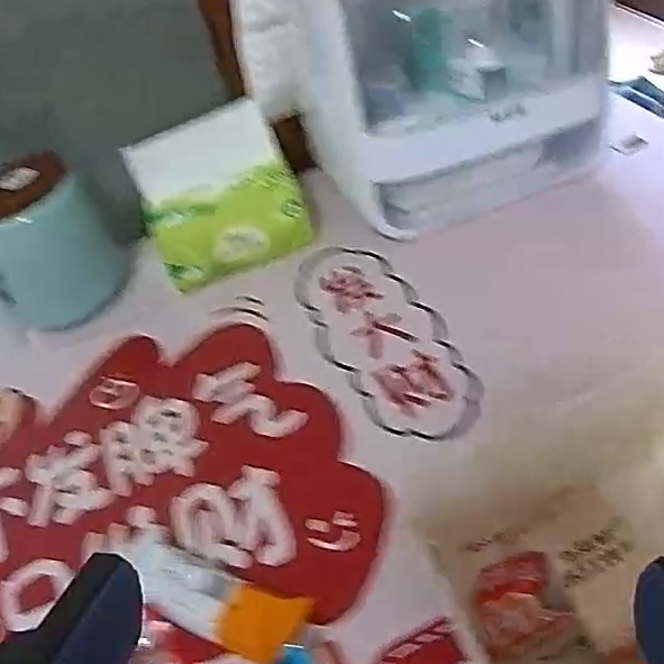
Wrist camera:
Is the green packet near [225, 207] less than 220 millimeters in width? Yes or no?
yes
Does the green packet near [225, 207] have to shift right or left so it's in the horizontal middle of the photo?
right
